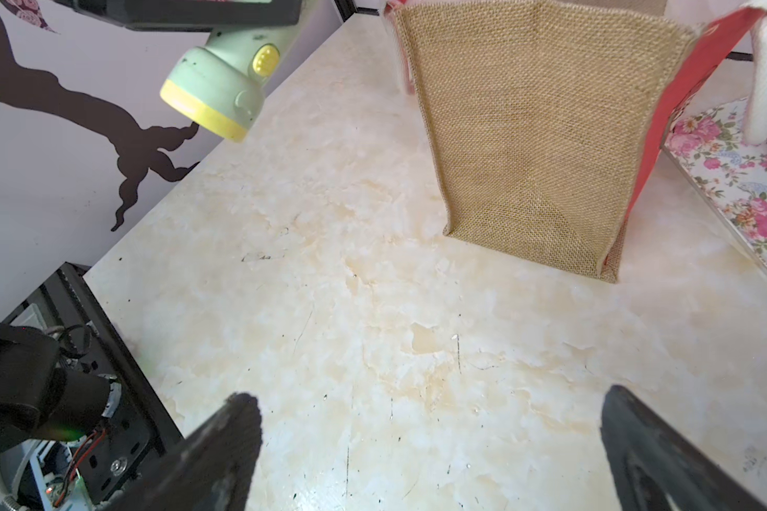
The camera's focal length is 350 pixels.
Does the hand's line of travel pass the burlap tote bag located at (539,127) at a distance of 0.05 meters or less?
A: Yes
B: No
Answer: B: No
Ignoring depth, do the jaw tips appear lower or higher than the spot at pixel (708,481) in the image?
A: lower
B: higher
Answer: B: higher
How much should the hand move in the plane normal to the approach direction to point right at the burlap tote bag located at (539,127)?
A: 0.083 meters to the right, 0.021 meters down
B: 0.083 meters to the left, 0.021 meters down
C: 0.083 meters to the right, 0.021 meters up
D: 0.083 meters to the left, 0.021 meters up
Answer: C: 0.083 meters to the right, 0.021 meters up
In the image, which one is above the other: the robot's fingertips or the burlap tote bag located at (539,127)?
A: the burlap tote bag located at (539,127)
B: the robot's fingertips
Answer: A: the burlap tote bag located at (539,127)
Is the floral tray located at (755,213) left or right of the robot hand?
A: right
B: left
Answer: A: right
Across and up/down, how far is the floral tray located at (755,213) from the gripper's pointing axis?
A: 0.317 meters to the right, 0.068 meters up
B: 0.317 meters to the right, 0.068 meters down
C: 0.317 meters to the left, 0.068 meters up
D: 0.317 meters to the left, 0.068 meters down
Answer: B: 0.317 meters to the right, 0.068 meters down
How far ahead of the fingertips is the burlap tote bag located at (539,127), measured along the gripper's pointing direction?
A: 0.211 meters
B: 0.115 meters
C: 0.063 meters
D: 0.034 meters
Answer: A: 0.211 meters
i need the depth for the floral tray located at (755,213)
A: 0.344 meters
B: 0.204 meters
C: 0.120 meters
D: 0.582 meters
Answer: A: 0.344 meters
